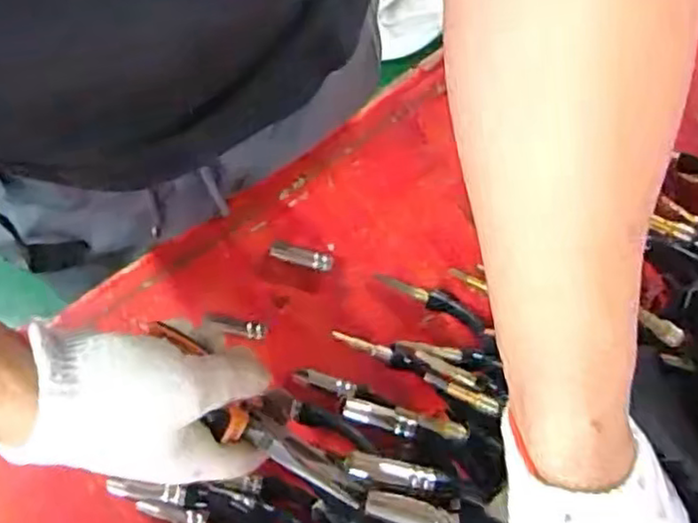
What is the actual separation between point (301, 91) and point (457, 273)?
0.213 metres

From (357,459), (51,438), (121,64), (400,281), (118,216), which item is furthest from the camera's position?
(400,281)

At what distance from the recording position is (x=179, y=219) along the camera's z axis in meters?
0.515

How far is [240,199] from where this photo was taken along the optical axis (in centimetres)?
55.7

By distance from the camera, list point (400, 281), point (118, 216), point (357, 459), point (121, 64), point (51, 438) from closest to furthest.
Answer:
1. point (51, 438)
2. point (121, 64)
3. point (357, 459)
4. point (118, 216)
5. point (400, 281)

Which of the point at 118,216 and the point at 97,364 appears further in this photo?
the point at 118,216

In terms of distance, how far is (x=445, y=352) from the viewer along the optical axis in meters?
0.505

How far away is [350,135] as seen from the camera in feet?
1.904

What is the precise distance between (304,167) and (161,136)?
190mm

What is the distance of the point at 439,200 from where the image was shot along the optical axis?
1.865 feet

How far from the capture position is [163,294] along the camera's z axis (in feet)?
1.778

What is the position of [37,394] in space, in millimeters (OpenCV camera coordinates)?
(-135, 58, 284)

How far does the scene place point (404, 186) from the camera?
0.572m

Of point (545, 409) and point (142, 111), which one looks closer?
point (545, 409)

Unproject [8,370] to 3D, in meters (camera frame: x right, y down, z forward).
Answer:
(-0.149, 0.047, 0.284)

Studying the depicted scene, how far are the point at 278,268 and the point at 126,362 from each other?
0.250 m

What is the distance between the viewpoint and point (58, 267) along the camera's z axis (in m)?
0.555

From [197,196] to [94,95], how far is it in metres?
0.140

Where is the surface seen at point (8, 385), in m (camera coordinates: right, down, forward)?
(-0.147, 0.053, 0.281)

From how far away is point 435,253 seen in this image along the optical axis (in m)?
0.558

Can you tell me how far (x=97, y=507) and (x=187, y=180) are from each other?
0.874 ft

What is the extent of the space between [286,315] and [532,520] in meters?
0.274

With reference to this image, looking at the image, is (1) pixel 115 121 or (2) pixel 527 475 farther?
(1) pixel 115 121
